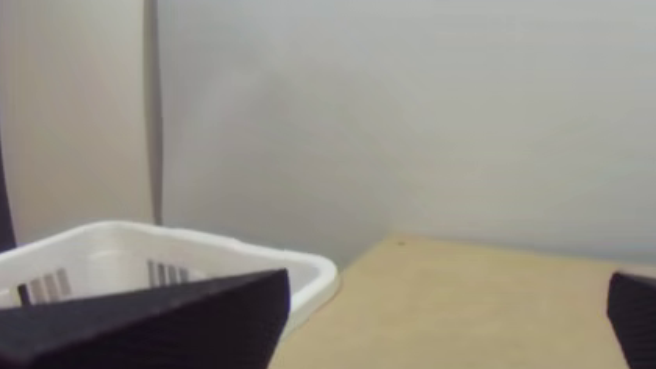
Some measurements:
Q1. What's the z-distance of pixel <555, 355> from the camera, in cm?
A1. About 33.1 centimeters

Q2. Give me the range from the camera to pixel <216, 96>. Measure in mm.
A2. About 700 millimeters

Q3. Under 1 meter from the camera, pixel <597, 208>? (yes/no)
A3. Yes

